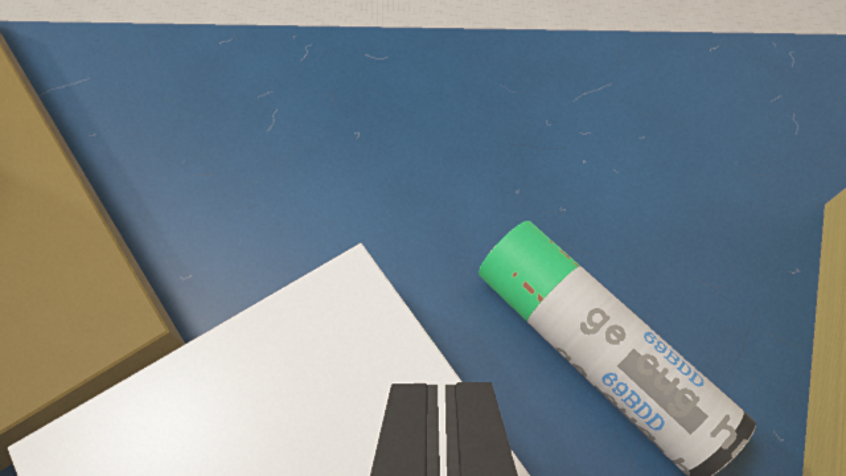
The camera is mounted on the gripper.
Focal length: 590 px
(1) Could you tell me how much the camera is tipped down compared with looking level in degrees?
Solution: 62 degrees
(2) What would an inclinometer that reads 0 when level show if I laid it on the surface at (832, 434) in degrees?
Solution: 90 degrees
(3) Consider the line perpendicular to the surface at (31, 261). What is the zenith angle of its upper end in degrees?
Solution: 0 degrees
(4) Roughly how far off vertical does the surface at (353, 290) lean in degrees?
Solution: 90 degrees
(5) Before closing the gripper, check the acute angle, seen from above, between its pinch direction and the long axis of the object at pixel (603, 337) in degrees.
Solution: 48 degrees
